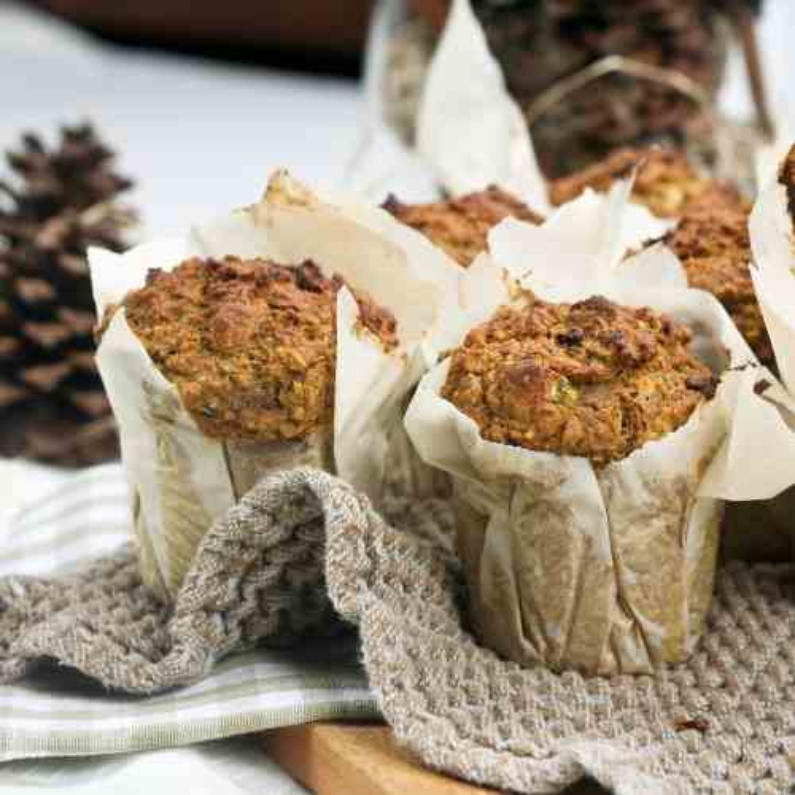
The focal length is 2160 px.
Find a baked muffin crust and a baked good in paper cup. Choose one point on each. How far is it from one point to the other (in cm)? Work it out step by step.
Baked muffin crust: at (248, 344), depth ≈ 54.6 cm
Baked good in paper cup: at (259, 358), depth ≈ 54.4 cm
Offset across the image ≈ 0.5 cm
Depth offset = 54.6 − 54.4 = 0.2 cm
Total distance = √(offset across the image² + depth offset²) = √(0.5² + 0.2²) = 0.5 cm
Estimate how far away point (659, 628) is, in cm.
54.1
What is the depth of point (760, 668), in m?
0.533
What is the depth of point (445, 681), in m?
0.523
